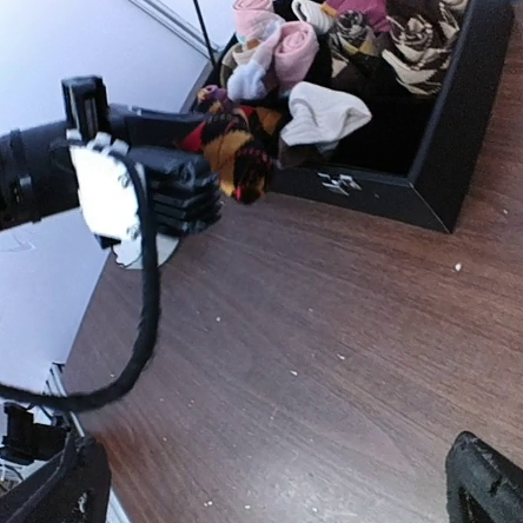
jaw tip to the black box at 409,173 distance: 0.19 metres
